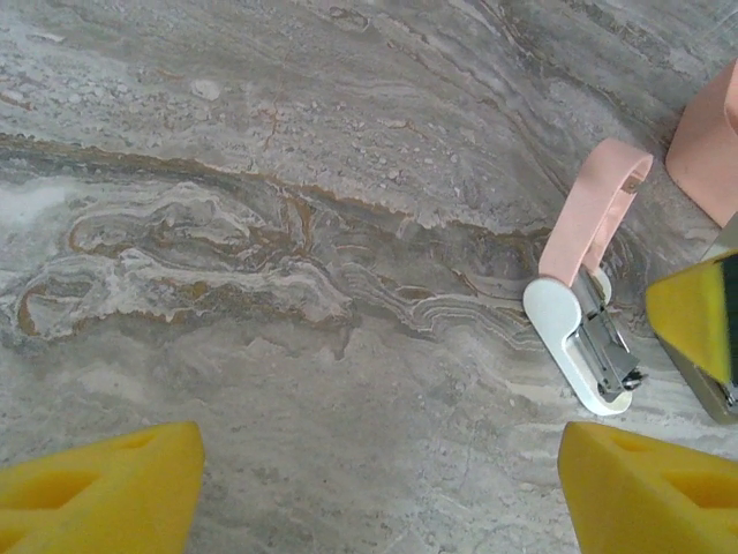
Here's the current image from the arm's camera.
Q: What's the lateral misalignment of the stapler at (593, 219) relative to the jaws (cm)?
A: Right: 7.7 centimeters
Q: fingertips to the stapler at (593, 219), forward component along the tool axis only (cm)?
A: 8.8 centimeters
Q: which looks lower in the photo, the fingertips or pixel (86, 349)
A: The fingertips
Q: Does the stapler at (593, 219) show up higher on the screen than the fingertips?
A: Yes
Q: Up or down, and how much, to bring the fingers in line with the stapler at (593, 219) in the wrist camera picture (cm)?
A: Up: 2.0 centimeters
